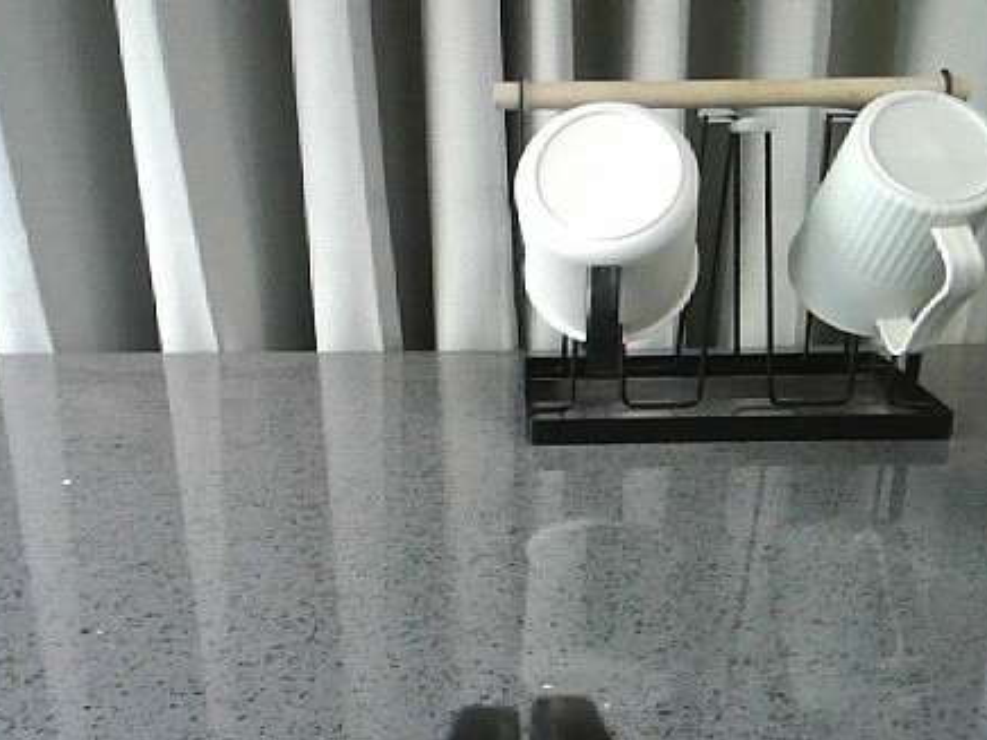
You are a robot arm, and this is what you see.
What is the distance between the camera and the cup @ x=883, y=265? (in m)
0.533 m
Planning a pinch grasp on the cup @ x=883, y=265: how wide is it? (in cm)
8.4 cm
